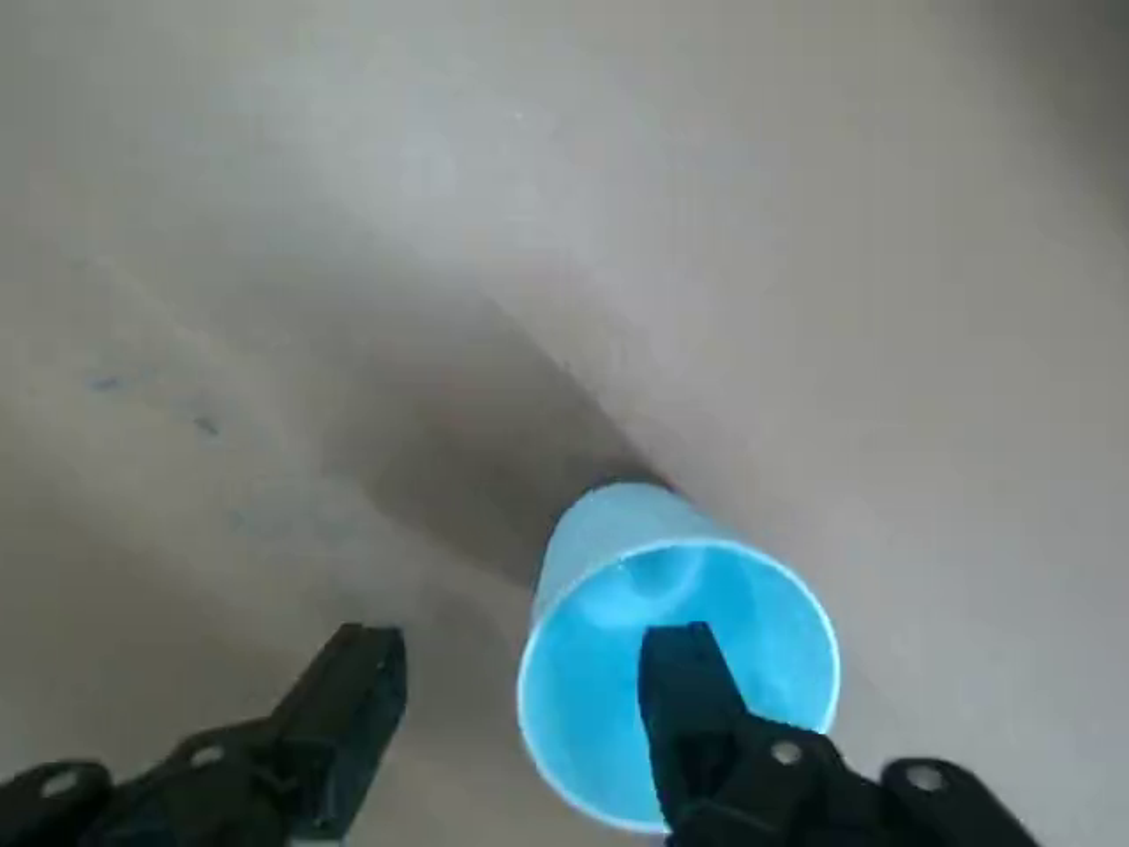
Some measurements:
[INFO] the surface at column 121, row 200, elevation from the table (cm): 0.0
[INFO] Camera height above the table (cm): 22.7
